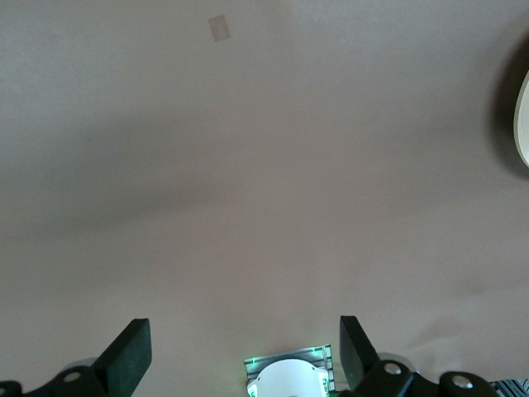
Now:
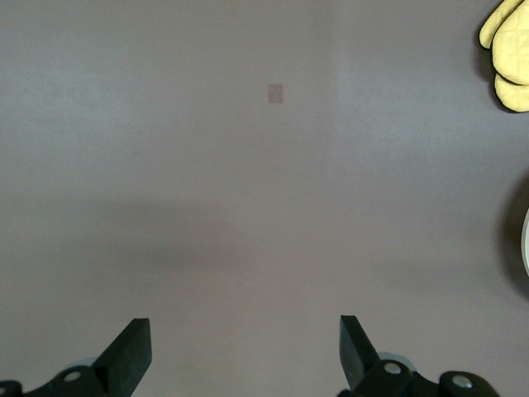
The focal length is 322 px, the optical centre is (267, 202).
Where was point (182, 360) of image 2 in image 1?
[209, 313]
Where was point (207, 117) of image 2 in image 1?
[151, 78]
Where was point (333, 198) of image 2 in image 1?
[313, 131]
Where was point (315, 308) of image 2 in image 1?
[319, 240]
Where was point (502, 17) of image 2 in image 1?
out of view
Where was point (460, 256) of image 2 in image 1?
[453, 154]
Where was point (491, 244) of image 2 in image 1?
[483, 134]
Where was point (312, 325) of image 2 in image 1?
[319, 254]
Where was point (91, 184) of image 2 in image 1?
[57, 185]
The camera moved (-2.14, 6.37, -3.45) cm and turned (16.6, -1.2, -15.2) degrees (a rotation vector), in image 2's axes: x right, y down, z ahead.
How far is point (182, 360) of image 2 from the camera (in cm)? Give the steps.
In image 1: (209, 313)
Lens distortion: small
Corrected for the turn = (209, 313) rotated by (-16.6, 1.2, 15.2) degrees = (163, 408)
Parallax in y = 408 - 360 = 48 px
Pixels from centre = 408 - 202 = 206 px
Depth = (focal length * move down - pixels from centre * move ahead) / parallax = (322 * 6.37 - 206 * (-3.45)) / 48 = (2051.14 - (-710.7)) / 48 = 2761.84 / 48 = 57.5 cm
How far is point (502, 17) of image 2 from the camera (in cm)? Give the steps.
In image 1: out of view, so can't triangulate
Estimated depth: about 47.5 cm
